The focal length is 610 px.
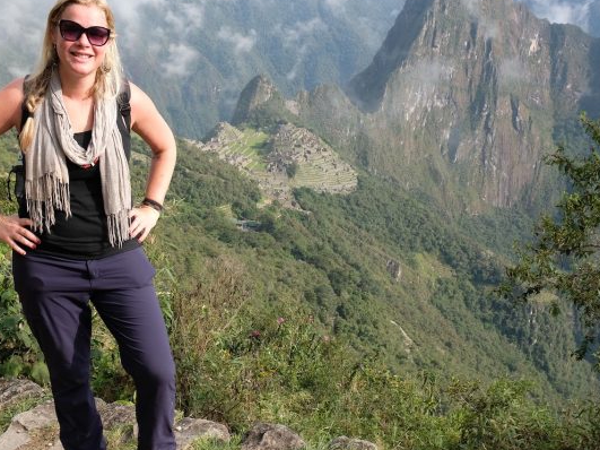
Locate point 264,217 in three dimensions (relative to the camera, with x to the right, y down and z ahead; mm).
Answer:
(-4302, -844, 75246)

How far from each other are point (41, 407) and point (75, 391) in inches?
38.2

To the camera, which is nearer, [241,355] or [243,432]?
[243,432]

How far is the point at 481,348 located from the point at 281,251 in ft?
98.0

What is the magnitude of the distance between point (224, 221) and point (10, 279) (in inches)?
2486

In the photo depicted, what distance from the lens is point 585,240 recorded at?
18.5ft

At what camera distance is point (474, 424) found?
4922 mm

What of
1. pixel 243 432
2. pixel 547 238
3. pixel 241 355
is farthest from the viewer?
pixel 547 238

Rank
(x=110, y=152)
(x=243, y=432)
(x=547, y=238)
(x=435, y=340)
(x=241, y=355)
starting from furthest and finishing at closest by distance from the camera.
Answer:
(x=435, y=340) > (x=547, y=238) > (x=241, y=355) > (x=243, y=432) > (x=110, y=152)

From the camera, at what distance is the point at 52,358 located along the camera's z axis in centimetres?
232

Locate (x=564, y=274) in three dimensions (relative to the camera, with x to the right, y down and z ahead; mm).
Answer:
(2437, 456, 5519)

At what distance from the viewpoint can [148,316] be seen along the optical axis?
2291 millimetres

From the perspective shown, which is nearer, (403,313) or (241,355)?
(241,355)

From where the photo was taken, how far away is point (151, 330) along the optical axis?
2290 mm

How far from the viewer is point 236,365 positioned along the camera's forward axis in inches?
158

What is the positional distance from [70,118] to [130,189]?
315 mm

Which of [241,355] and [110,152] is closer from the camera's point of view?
[110,152]

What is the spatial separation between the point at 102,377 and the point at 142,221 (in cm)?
205

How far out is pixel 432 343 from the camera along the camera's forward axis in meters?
66.9

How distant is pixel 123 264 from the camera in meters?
2.25

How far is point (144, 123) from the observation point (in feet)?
7.70

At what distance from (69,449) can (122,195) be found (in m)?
1.07

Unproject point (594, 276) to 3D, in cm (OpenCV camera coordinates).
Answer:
(261, 46, 529)
